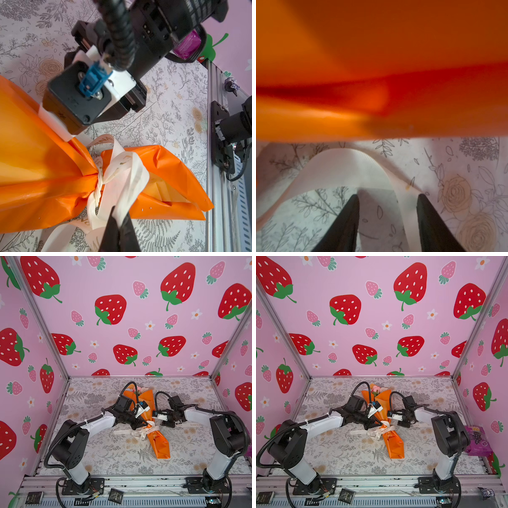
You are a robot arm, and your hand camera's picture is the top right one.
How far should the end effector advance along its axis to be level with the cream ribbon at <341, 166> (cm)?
About 1.1 cm

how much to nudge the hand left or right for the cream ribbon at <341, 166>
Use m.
Left by 0.030 m

